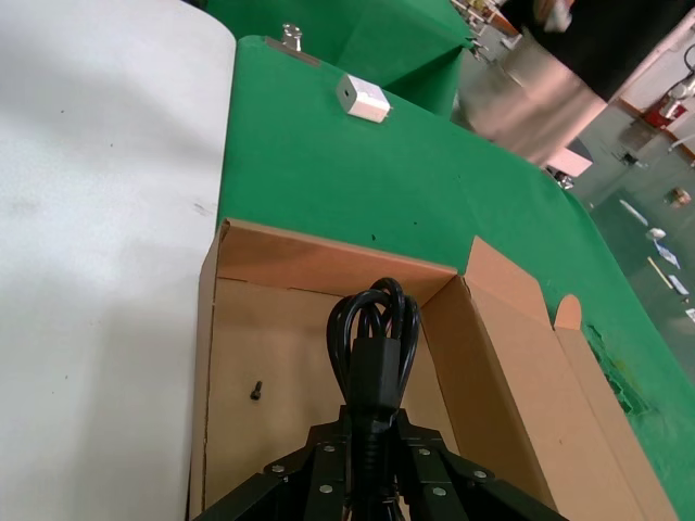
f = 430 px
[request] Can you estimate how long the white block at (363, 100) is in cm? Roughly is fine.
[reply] 7 cm.
